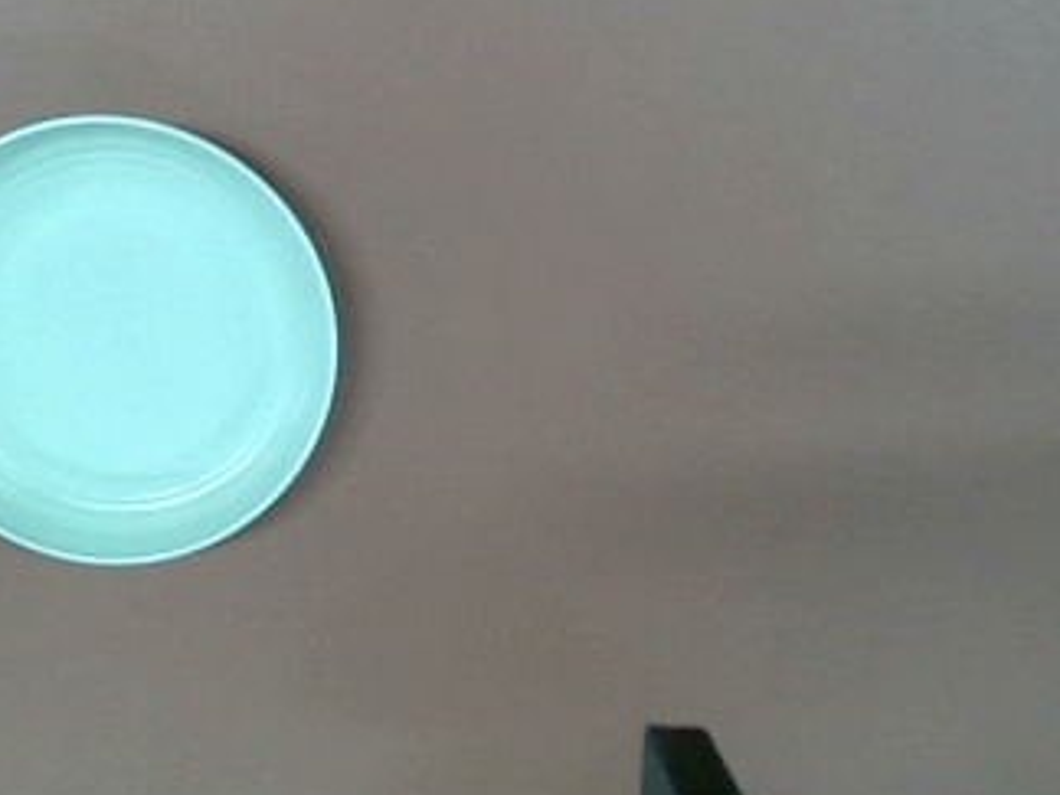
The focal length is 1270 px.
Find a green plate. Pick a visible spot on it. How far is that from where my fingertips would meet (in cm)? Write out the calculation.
Where the fingertips would meet: pixel (281, 753), depth ≈ 16.4 cm
Green plate: pixel (103, 338), depth ≈ 56.5 cm
Forward = object depth − fingertip depth = 56.5 − 16.4 = 40.1 cm
Right of the fingertips ≈ -10.6 cm
Down from the fingertips ≈ -3.9 cm
Straight-line distance = √(forward² + right² + down²) = √(40.1² + (-10.6)² + (-3.9)²) = 41.7 cm
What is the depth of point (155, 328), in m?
0.56
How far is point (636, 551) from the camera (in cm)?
58.3
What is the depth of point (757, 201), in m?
0.55
